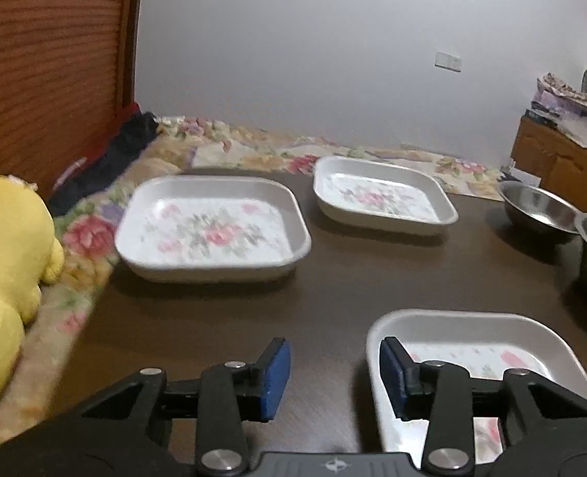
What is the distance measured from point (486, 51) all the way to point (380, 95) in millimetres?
721

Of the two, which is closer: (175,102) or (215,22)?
(215,22)

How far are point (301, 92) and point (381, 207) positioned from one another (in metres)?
1.84

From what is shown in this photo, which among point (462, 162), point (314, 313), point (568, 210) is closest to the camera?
point (314, 313)

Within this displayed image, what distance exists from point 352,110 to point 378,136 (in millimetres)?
227

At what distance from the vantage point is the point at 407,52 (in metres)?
1.93

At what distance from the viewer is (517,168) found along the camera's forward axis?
2.10 m

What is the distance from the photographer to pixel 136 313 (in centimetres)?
23.8

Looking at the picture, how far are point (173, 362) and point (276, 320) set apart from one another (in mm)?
74

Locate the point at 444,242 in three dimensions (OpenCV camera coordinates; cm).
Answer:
(15.3, 0.3, 36.8)

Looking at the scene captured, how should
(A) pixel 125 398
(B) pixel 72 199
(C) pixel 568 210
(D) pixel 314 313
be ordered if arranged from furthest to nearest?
(B) pixel 72 199 → (C) pixel 568 210 → (D) pixel 314 313 → (A) pixel 125 398

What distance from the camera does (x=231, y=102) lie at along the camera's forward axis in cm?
210.7

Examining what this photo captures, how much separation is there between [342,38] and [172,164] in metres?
1.36

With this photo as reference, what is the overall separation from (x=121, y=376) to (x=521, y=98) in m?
2.55

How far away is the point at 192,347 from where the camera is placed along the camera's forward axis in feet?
0.72

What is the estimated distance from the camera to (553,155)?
68.41 inches

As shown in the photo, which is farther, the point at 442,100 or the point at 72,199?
the point at 442,100

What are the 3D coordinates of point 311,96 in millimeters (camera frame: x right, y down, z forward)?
(87, -806, 2085)

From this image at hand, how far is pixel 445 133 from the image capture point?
216.0 centimetres

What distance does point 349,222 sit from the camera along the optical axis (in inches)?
14.68

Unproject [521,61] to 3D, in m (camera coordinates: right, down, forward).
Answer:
(1.360, -1.124, 1.881)

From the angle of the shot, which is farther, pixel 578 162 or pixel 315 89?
pixel 315 89

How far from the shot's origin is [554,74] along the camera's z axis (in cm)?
188.7
